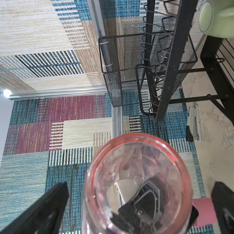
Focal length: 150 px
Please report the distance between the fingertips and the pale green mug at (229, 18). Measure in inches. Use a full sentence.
The distance separating the pale green mug at (229, 18) from the fingertips is 13.7 inches.
